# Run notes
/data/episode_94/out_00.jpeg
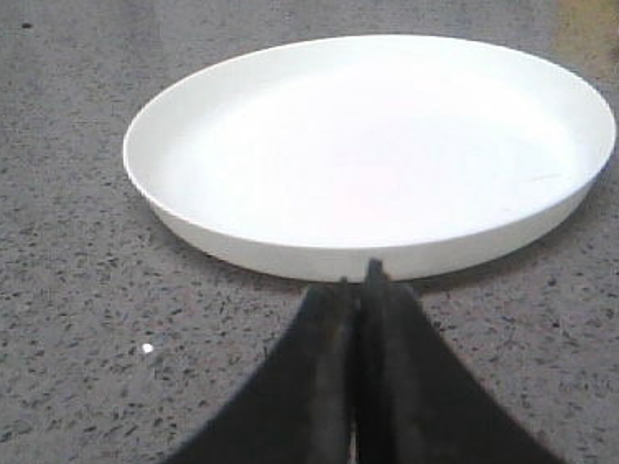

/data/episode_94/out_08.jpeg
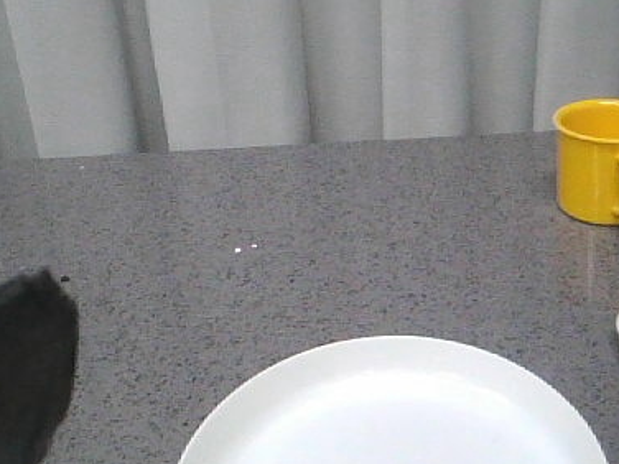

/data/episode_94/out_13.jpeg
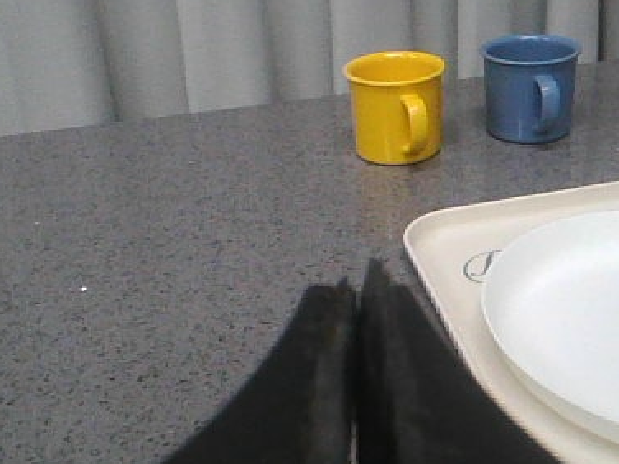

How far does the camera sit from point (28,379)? 42.8 centimeters.
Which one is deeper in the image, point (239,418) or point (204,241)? Point (204,241).
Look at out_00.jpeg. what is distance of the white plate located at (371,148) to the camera 33.5 centimeters.
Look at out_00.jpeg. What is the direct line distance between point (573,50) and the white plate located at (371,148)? 15.9 centimeters.
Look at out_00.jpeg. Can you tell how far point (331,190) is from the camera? 30.8 centimeters.
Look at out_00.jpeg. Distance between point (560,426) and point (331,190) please 13.6 centimeters.
